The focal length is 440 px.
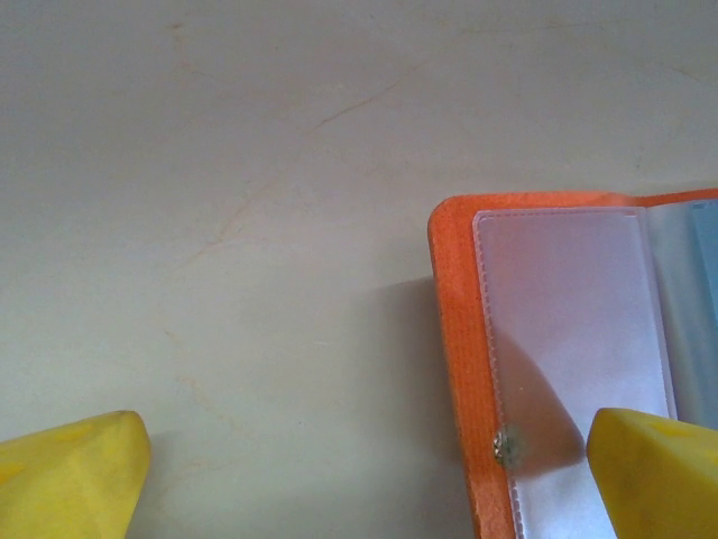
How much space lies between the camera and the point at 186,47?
0.113 metres

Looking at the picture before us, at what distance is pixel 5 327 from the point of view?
0.101 m

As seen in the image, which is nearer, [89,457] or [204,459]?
[89,457]

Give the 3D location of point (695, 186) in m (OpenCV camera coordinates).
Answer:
(0.101, -0.025, 0.131)

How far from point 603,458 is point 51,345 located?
125 millimetres

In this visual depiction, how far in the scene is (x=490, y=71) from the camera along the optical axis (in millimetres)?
125

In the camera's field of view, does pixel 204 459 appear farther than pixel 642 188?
No

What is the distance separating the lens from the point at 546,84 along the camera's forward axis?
127mm

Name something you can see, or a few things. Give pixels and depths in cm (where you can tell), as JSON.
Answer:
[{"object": "clear pocket", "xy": [561, 326]}, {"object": "metal snap stud", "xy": [507, 447], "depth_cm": 8.9}]

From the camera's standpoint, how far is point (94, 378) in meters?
0.103

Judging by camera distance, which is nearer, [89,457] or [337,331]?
[89,457]

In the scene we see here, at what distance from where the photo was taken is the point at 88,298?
0.343 feet

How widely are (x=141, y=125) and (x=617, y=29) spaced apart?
0.140m

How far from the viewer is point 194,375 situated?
0.106 m

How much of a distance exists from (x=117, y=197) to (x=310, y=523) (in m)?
0.093

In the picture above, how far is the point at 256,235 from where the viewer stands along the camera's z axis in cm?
11.2

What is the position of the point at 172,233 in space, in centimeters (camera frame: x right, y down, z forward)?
(-4.6, -0.9, 10.9)

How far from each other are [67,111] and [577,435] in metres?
0.142
